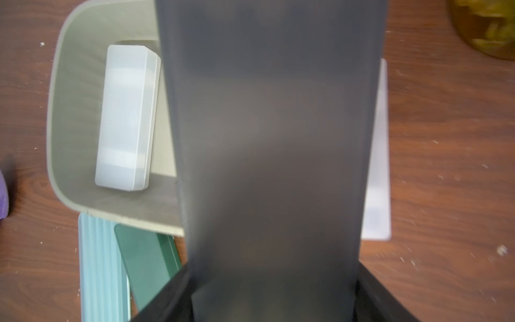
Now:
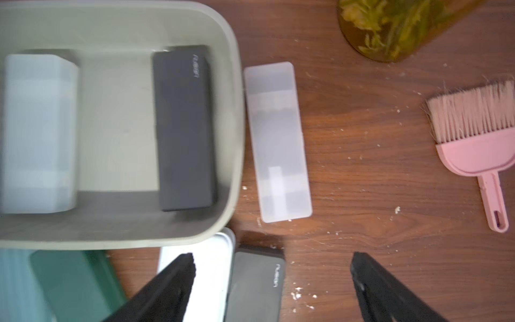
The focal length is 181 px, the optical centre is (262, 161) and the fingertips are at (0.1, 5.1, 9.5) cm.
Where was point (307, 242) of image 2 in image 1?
[375, 265]
